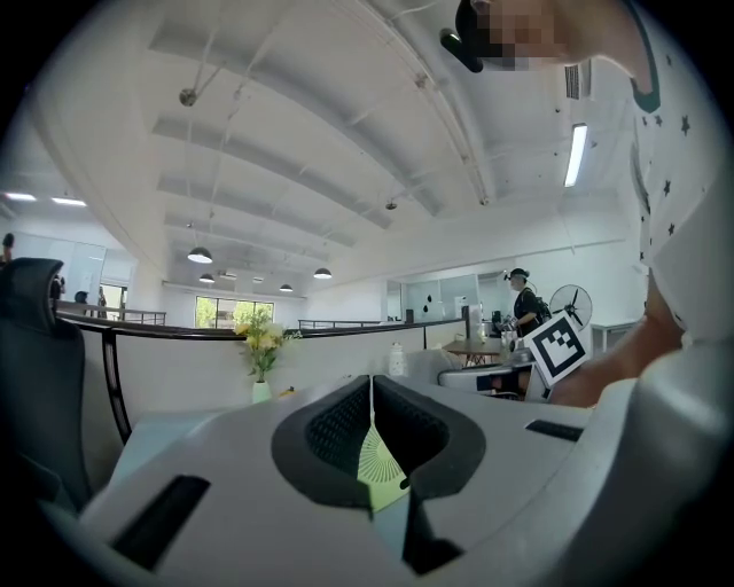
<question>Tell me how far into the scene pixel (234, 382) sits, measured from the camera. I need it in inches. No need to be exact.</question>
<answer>Roughly 17 in.</answer>
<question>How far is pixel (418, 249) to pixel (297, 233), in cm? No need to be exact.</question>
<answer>I get 331 cm.</answer>
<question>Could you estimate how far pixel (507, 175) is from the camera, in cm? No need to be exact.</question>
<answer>It's 218 cm away.</answer>
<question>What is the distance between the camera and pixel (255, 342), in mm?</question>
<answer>Somewhere near 439 mm.</answer>
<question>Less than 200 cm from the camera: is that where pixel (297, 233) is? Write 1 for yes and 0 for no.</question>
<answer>0</answer>
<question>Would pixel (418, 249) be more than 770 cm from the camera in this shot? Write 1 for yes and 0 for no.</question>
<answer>0</answer>
